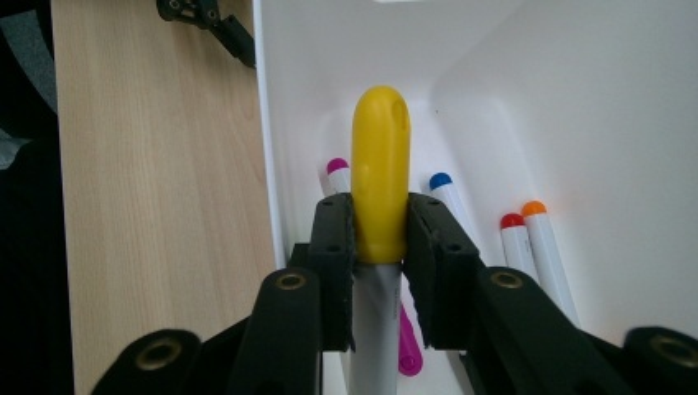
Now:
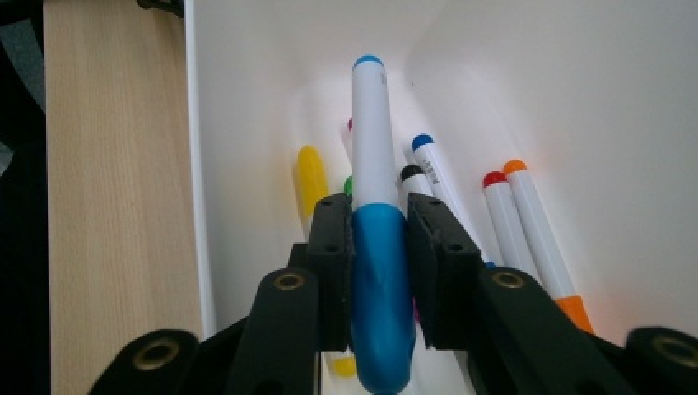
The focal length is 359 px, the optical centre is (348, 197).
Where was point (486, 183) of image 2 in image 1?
[503, 225]
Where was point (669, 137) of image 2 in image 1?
[697, 216]
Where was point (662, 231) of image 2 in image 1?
[677, 299]
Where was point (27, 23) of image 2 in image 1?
[31, 16]
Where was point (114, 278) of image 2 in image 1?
[134, 303]
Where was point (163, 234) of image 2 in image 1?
[183, 259]
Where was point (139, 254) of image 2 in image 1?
[159, 278]
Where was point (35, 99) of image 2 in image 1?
[38, 92]
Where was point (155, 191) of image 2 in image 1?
[174, 213]
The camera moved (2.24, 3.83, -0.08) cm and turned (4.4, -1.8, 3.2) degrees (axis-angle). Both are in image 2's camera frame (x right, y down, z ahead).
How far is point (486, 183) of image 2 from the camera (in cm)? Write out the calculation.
In image 1: (503, 225)
Lens distortion: small
Without the rotation = (503, 225) rotated by (-4.4, 1.8, -3.2) degrees = (520, 244)
Shift in y = 244 - 183 = 61 px
Pixels from centre = 244 - 197 = 47 px
Depth = (focal length * move down - pixels from centre * move ahead) / shift = (359 * 3.83 - 47 * (-0.08)) / 61 = (1374.97 - (-3.76)) / 61 = 1378.73 / 61 = 22.6 cm
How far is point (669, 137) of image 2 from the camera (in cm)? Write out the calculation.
In image 1: (697, 216)
Lens distortion: small
Without the rotation = (697, 216) rotated by (-4.4, 1.8, -3.2) degrees = (723, 224)
Shift in y = 224 - 137 = 87 px
Pixels from centre = 224 - 197 = 27 px
Depth = (focal length * move down - pixels from centre * move ahead) / shift = (359 * 3.83 - 27 * (-0.08)) / 87 = (1374.97 - (-2.16)) / 87 = 1377.13 / 87 = 15.8 cm
